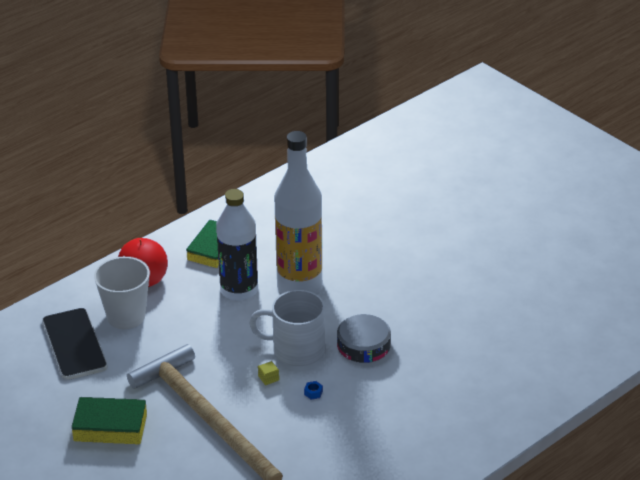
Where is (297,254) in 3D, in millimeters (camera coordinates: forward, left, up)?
(2731, 36, -23)

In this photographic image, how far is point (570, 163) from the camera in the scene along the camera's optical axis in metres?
3.080

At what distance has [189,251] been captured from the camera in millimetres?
2857

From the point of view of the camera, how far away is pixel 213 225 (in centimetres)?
290.7

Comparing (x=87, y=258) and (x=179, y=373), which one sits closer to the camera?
(x=179, y=373)

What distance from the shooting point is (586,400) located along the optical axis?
8.536 ft

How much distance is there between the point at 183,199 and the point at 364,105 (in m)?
0.670

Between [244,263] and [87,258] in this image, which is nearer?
[244,263]

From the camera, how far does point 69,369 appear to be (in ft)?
8.708

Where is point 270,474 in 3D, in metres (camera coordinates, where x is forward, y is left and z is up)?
(2.455, 0.071, -0.338)

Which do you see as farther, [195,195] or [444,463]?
[195,195]

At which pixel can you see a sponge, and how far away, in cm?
[109,420], 253.3 cm

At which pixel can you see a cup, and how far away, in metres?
[123, 290], 2.769 metres

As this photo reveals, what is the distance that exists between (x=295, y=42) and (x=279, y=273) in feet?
4.581

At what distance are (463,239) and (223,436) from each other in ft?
2.035

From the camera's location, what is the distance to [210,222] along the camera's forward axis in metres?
2.914

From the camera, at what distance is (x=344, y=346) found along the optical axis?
2.662 m

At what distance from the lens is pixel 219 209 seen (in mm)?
2983

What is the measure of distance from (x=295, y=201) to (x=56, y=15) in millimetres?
2576
